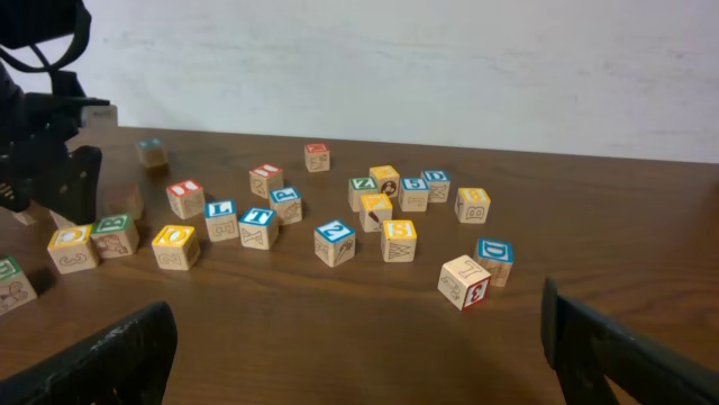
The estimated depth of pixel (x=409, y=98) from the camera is 23 inches.
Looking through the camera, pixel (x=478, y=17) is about 20 inches away.
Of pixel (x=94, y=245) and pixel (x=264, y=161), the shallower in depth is pixel (x=94, y=245).
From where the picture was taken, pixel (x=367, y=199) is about 16 inches away.
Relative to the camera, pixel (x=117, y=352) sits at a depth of 3 inches.
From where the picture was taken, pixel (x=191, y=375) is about 10 inches away.
